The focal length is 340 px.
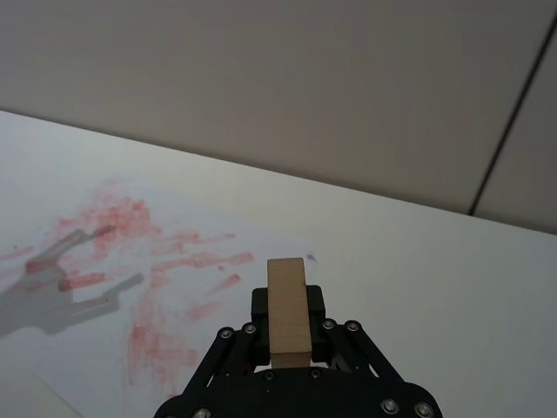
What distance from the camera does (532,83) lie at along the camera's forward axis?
0.267 meters

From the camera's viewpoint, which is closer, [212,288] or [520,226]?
[212,288]

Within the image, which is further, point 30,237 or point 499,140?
point 30,237

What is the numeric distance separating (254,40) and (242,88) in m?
0.061

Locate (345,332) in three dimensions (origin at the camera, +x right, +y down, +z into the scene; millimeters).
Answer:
(28, 51, 141)

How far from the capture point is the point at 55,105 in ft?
1.897

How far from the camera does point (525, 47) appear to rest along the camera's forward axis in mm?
255

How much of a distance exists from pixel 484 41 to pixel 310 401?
0.956 ft

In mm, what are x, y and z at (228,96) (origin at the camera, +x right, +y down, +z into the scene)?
(-59, -139, 422)

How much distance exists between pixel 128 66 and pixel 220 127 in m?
0.149

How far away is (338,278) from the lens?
1.041ft

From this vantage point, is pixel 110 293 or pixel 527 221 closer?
pixel 110 293

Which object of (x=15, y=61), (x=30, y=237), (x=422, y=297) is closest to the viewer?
(x=422, y=297)

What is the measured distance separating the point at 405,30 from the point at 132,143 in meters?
0.396

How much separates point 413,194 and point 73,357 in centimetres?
36.5

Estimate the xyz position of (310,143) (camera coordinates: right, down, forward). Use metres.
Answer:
(0.040, -0.080, 0.414)

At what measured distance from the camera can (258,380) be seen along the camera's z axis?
0.355 feet

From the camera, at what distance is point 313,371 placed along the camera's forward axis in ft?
0.364

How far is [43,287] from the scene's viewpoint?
1.042 ft

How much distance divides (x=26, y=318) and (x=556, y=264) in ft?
1.566

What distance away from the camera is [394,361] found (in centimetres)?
25.5

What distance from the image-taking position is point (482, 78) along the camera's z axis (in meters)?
0.282

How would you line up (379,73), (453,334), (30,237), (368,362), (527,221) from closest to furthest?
1. (368,362)
2. (453,334)
3. (379,73)
4. (527,221)
5. (30,237)
